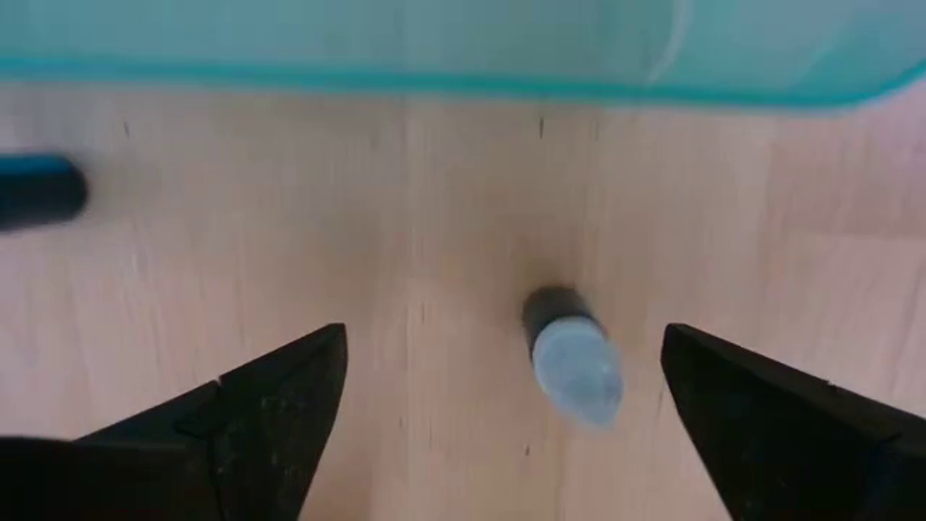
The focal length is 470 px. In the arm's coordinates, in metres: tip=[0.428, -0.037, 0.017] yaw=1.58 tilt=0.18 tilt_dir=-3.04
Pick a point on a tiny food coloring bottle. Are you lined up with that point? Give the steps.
Tiny food coloring bottle: at (570, 361)
Spot straight below the gripper: (505, 320)
Offset right in the picture ≈ 0.011 m
Offset up in the picture ≈ 0.002 m
Picture right, in the arm's axes = (cos(yaw), sin(yaw)) = (cos(1.58), sin(1.58)) = (-0.009, 1.000)
Picture up, in the arm's axes = (-sin(yaw), cos(yaw)) = (-1.000, -0.009)
Move = offset right × picture right + offset up × picture up = 0.011 × (-0.009, 1.000) + 0.002 × (-1.000, -0.009) = (-0.002, 0.011) m
Target = tip + move = (0.428, -0.037) + (-0.002, 0.011) = (0.426, -0.026) m
Distance to move = √((-0.002)² + 0.011²) = 0.011 m
Lined up (within 0.02 m)? 0.011 < 0.02, so yes
